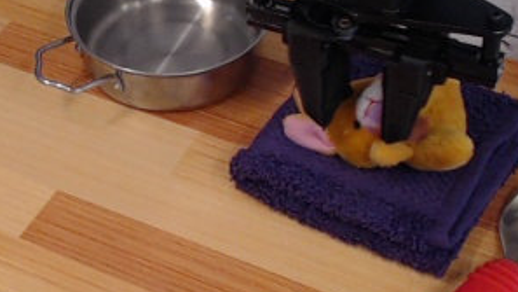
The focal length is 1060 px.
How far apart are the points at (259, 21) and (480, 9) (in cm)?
8.8
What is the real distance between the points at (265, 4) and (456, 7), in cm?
7.6
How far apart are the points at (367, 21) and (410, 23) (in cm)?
1.6
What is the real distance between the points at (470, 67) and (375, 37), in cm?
3.7
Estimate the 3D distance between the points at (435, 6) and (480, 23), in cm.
1.8
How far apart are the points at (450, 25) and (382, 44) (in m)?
0.032
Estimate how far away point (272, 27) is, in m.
0.422
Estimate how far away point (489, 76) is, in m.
0.386
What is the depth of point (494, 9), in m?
0.378
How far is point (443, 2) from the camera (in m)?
0.383
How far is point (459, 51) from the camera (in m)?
0.391
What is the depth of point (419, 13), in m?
0.380
